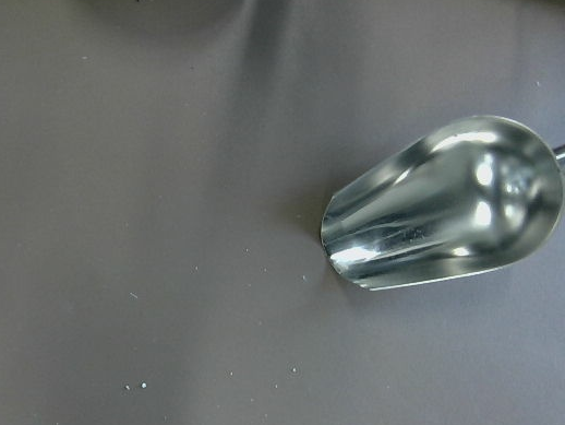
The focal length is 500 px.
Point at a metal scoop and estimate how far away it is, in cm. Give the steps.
Pixel: (467, 201)
Edge pixels: (432, 133), (458, 276)
Size in the image = √((458 - 432)² + (276 - 133)²) = 145 px
True size ≈ 9.5 cm
Depth = focal length × true size / size in the image = 500 × 9.5 / 145 = 32.8 cm
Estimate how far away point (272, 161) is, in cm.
35.9
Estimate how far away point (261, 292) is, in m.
0.348
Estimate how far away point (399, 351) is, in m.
0.345
